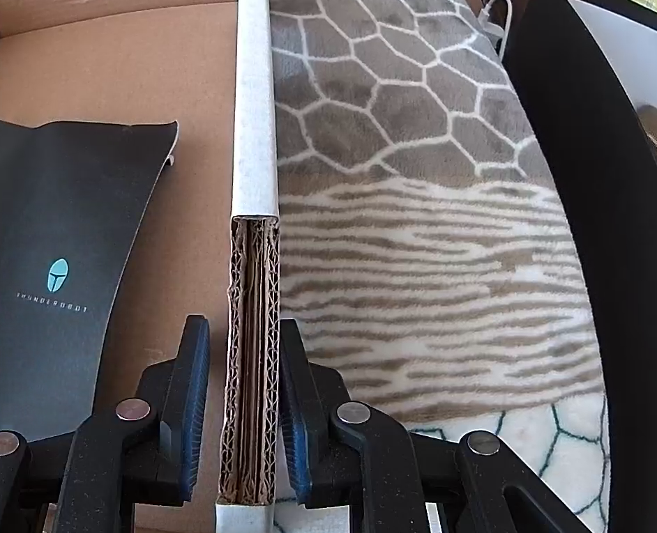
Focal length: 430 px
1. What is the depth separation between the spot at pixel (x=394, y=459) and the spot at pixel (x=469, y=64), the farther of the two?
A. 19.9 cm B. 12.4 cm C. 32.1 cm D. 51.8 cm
B.
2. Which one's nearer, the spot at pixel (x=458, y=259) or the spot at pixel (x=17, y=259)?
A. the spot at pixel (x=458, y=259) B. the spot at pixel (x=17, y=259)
B.
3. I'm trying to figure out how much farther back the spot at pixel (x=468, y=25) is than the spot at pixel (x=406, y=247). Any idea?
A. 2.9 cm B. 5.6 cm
B.
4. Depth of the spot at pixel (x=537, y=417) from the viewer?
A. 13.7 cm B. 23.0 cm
A.
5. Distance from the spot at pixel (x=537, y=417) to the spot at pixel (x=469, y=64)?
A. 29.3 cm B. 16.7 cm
B.
